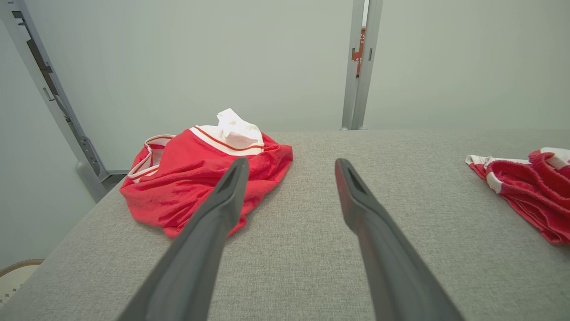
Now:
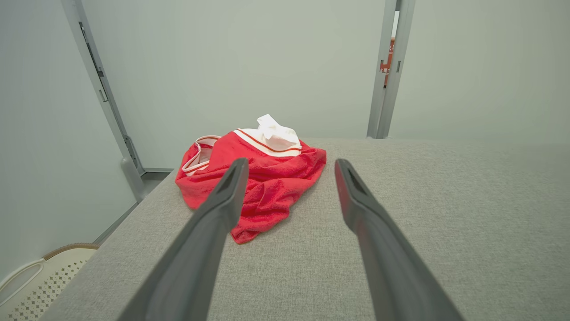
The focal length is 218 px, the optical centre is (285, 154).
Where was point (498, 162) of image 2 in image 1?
[469, 150]
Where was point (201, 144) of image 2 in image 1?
[152, 145]
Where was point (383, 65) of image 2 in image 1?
[354, 53]
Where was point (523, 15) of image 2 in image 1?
[491, 0]
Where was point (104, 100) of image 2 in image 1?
[50, 99]
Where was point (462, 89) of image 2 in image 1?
[433, 77]
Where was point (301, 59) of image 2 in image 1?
[270, 49]
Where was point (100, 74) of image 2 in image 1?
[49, 70]
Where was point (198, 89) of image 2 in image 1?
[160, 83]
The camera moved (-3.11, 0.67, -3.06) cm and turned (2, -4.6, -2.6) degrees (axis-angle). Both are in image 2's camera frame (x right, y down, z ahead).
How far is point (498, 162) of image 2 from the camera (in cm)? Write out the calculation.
In image 1: (469, 150)
Lens distortion: too large to triangulate
Depth by eye ≈ 37.0 cm
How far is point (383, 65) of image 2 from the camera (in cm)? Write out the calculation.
In image 1: (354, 53)
Lens distortion: small
Without the rotation = (354, 53) rotated by (-2, 4.6, 2.6) degrees = (377, 63)
Shift in x = 377 - 383 = -6 px, too small to triangulate
Depth by eye ≈ 68.2 cm
